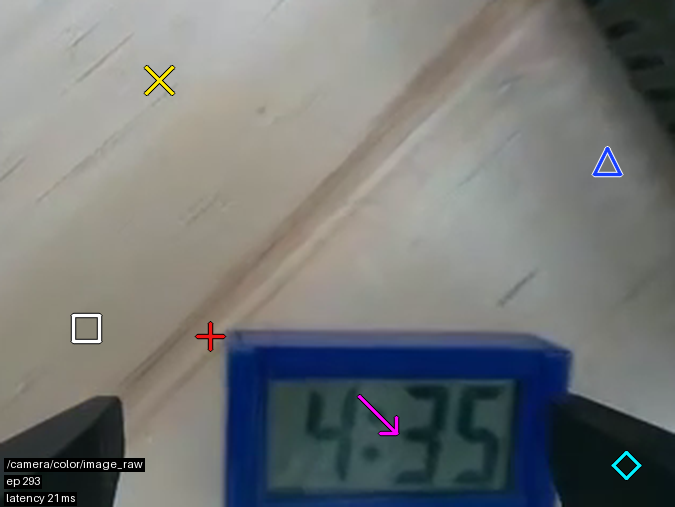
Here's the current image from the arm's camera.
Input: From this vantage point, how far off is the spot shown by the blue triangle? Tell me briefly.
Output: Looks like 14.1 centimeters.
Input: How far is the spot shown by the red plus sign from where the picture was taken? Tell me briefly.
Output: Its depth is about 13.0 centimeters.
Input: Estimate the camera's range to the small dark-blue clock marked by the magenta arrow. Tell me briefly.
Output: The depth is 12.6 centimeters.
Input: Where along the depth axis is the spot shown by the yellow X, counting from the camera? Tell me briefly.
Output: Depth: 12.6 centimeters.
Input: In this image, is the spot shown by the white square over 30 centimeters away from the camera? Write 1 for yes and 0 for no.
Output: 0
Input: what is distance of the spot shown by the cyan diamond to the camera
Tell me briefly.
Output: Roughly 8.8 centimeters.
